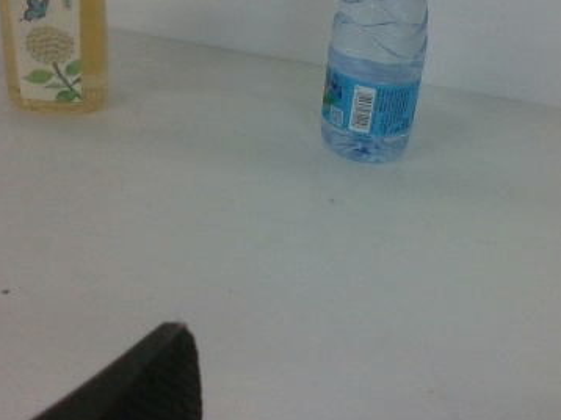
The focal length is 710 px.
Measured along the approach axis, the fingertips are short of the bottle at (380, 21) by 35.2 cm.
